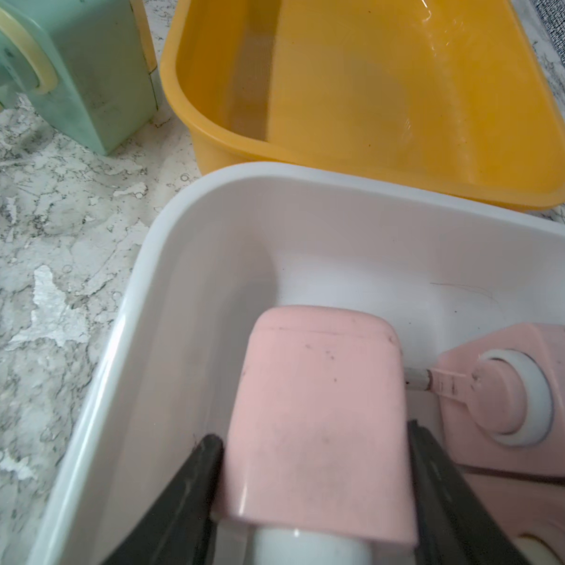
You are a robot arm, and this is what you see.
[request] How far away does the pink sharpener at 317,452 sit from the point where this was shot? (Unit: cm) Answer in JSON.
[reply] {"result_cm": 7.5}
[request] Is the pink sharpener at 317,452's width under 2 cm? Answer in JSON.
[reply] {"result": false}
[request] Find the real distance, not the image one, between the white tray at 272,234 and the pink sharpener at 317,452. (Unit: cm) Answer in JSON.
[reply] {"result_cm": 11.9}
